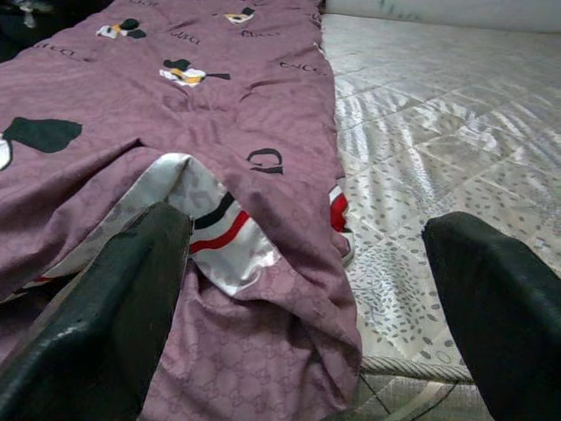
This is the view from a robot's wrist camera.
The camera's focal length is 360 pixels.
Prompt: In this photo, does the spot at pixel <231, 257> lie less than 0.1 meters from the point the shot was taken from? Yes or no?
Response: No.

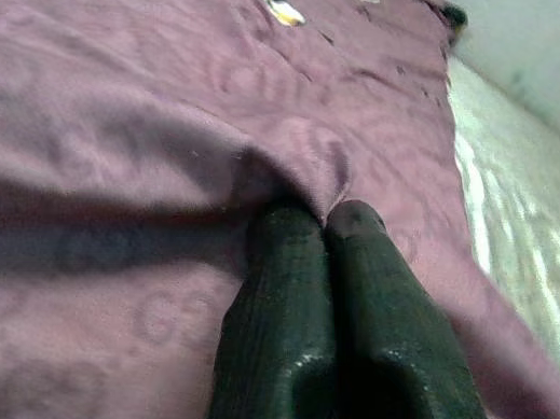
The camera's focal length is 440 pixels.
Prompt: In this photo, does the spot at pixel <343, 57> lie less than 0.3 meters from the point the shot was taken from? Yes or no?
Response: No.

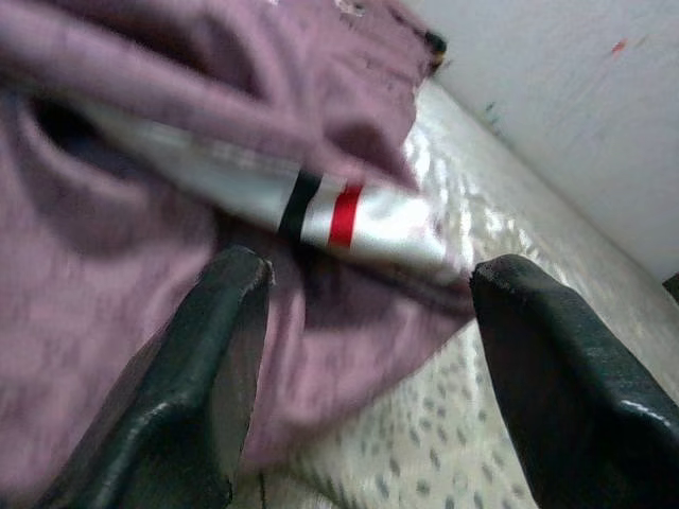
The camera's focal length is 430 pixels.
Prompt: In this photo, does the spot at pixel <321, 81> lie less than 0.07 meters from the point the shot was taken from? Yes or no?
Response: No.

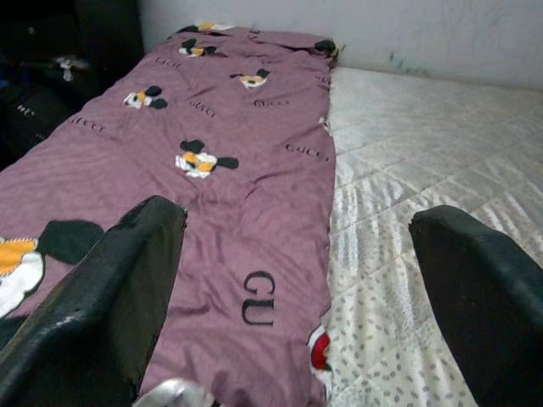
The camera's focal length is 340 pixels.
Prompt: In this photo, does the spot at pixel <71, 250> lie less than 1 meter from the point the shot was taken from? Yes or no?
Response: Yes.

